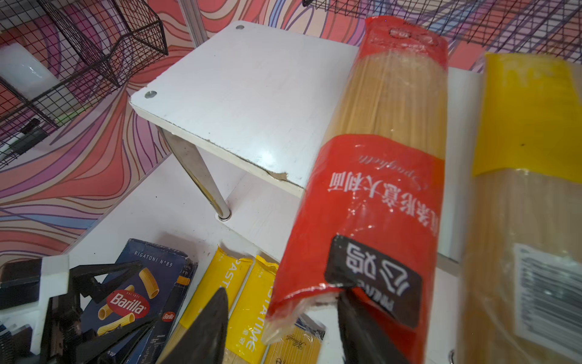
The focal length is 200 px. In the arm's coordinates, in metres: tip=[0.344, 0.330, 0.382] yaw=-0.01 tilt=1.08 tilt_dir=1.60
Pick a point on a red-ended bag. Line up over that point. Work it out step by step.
Red-ended bag: at (362, 239)
Going straight down, the gripper lands at: (276, 298)
Offset right in the picture ~ 0.039 m
Offset up in the picture ~ 0.019 m
Picture right, in the arm's axes = (cos(yaw), sin(yaw)) = (cos(-0.01), sin(-0.01)) = (1.000, -0.010)
Picture up, in the arm's axes = (-sin(yaw), cos(yaw)) = (0.010, 1.000)
Move = offset right * picture right + offset up * picture up = 0.039 * (1.000, -0.010) + 0.019 * (0.010, 1.000) = (0.039, 0.019) m
Goal = tip + move = (0.344, 0.330) + (0.039, 0.019) = (0.383, 0.349) m
Distance to move = sqrt(0.039**2 + 0.019**2) = 0.043 m
Already lined up (within 0.02 m)? 0.043 >= 0.02, so no
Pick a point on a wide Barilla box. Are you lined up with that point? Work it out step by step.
Wide Barilla box: at (152, 292)
Going straight down, the gripper lands at: (276, 298)
Offset right in the picture ~ -0.251 m
Offset up in the picture ~ 0.047 m
Picture right, in the arm's axes = (cos(yaw), sin(yaw)) = (cos(-0.01), sin(-0.01)) = (1.000, -0.010)
Picture up, in the arm's axes = (-sin(yaw), cos(yaw)) = (0.010, 1.000)
Move = offset right * picture right + offset up * picture up = -0.251 * (1.000, -0.010) + 0.047 * (0.010, 1.000) = (-0.251, 0.050) m
Goal = tip + move = (0.344, 0.330) + (-0.251, 0.050) = (0.093, 0.380) m
Distance to move = sqrt((-0.251)**2 + 0.050**2) = 0.256 m
Lined up (within 0.02 m)? 0.256 >= 0.02, so no
